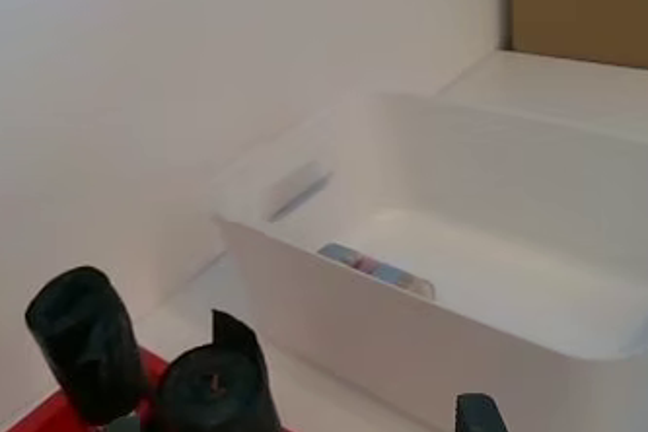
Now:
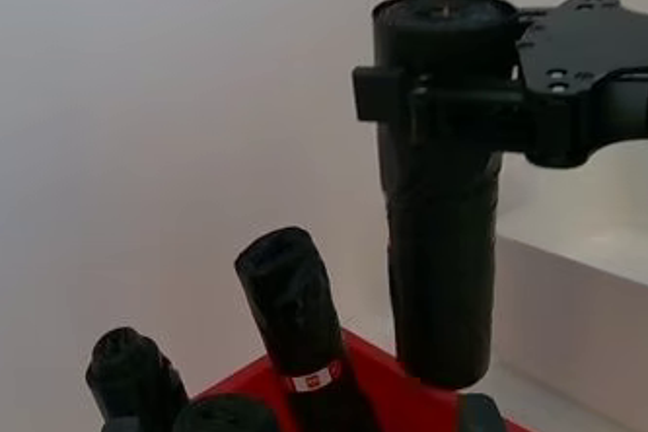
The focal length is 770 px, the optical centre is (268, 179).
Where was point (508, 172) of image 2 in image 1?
[299, 162]
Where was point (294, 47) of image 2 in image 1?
[72, 41]
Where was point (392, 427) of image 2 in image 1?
out of view
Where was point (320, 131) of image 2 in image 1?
[104, 129]
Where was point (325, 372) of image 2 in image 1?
[134, 417]
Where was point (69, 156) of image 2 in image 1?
out of view
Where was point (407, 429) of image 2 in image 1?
out of view
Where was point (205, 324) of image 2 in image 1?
out of view
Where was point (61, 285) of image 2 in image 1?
out of view
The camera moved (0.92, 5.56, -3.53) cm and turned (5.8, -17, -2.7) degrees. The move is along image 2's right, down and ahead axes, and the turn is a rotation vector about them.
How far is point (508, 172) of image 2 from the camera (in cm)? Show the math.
Match in image 1: (299, 162)
Lens distortion: small
Corrected for the turn = (299, 162) rotated by (-5.8, 17, 2.7) degrees = (537, 249)
Disparity in y = 249 - 172 = 77 px
Pixels from centre = 249 - 179 = 70 px
Depth = (focal length · move down - pixels from centre · move ahead) / disparity = (770 · 5.56 - 70 · (-3.53)) / 77 = (4281.2 - (-247.1)) / 77 = 4528.3 / 77 = 58.8 cm
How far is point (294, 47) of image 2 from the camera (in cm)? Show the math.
Match in image 1: (72, 41)
Lens distortion: small
Corrected for the turn = (72, 41) rotated by (-5.8, 17, 2.7) degrees = (310, 120)
Disparity in y = 120 - 47 = 73 px
Pixels from centre = 120 - 179 = -59 px
Depth = (focal length · move down - pixels from centre · move ahead) / disparity = (770 · 5.56 - (-59) · (-3.53)) / 73 = (4281.2 - 208.27) / 73 = 4072.93 / 73 = 55.8 cm
